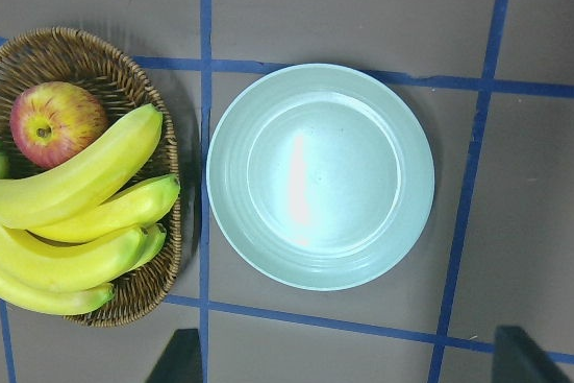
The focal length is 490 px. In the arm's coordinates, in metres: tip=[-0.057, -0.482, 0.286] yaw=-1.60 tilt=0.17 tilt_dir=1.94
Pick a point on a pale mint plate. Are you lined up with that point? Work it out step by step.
Pale mint plate: pixel (320, 178)
Where the gripper would land: (381, 177)
Gap right in the image ≈ -0.054 m
Gap up in the image ≈ -0.003 m
Image right, in the arm's axes = (cos(yaw), sin(yaw)) = (cos(-1.60), sin(-1.60)) = (-0.029, -1.000)
Image up, in the arm's axes = (-sin(yaw), cos(yaw)) = (1.000, -0.029)
Move = gap right * image right + gap up * image up = -0.054 * (-0.029, -1.000) + (-0.003) * (1.000, -0.029) = (-0.001, 0.054) m
Goal = tip + move = (-0.057, -0.482) + (-0.001, 0.054) = (-0.058, -0.428) m
Distance to move = sqrt((-0.001)^2 + 0.054^2) = 0.054 m
Lined up (within 0.02 m)? 0.054 >= 0.02, so no
